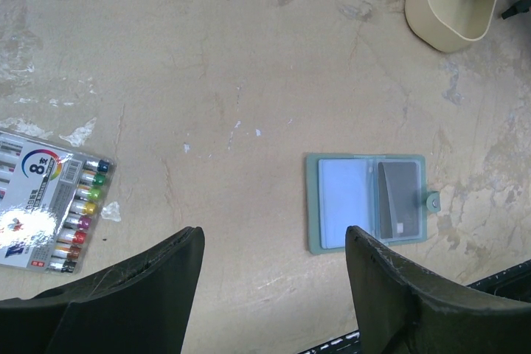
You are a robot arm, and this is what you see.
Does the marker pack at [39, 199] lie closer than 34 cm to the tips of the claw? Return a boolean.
True

